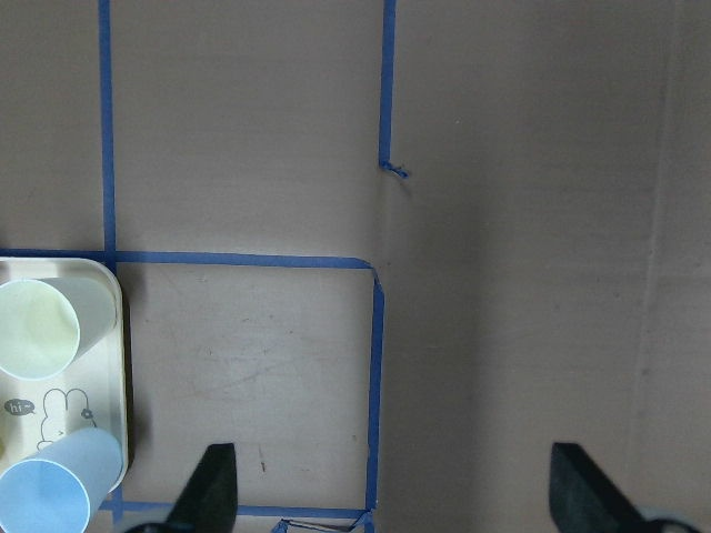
The forward distance from the fingertips along the approach axis to the tray at <84, 396> is 307 mm.
The lateral move that lines the hand up with the tray at <84, 396> is 269 mm left.
